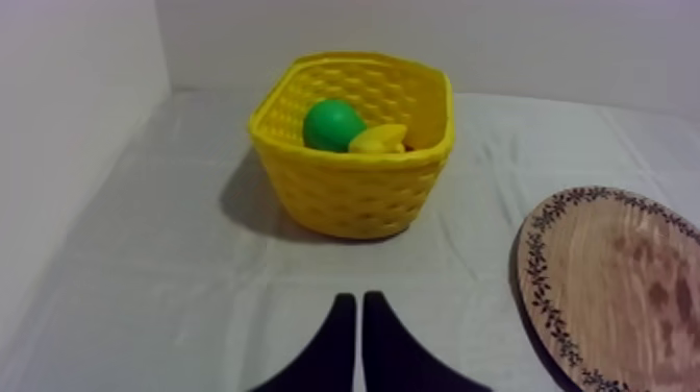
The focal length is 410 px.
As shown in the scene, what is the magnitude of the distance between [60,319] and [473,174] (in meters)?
0.49

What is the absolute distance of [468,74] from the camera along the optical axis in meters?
0.63

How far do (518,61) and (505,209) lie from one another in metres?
0.33

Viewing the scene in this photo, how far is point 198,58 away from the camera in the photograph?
0.62 meters

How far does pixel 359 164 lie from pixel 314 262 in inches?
4.33

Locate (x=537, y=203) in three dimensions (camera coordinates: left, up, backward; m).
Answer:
(-0.218, -0.005, -0.430)

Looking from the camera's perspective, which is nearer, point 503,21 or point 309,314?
point 309,314

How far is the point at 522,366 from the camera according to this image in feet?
0.92

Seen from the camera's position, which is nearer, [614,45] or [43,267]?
[43,267]

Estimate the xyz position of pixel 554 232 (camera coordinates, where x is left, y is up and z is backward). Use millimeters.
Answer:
(-214, -34, -383)

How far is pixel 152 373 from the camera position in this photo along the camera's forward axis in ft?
0.91

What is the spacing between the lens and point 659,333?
278mm

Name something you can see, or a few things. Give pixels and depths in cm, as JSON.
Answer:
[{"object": "yellow basket", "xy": [355, 193], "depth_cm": 33.9}, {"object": "green fruit", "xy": [333, 123], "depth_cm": 42.9}]

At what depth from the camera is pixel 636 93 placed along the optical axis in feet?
2.02

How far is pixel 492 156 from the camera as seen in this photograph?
1.652 ft

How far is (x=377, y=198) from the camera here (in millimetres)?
345

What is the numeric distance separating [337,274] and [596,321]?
242 mm

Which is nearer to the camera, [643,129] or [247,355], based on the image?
[247,355]
